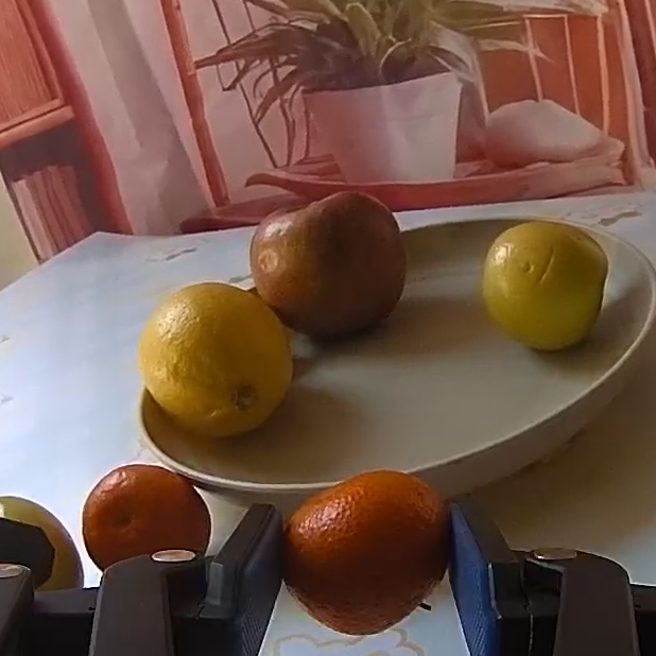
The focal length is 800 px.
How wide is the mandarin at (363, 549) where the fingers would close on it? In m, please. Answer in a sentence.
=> The mandarin at (363, 549) is roughly 0.030 metres across.
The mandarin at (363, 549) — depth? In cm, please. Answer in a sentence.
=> The mandarin at (363, 549) is at a depth of 12.8 centimetres.
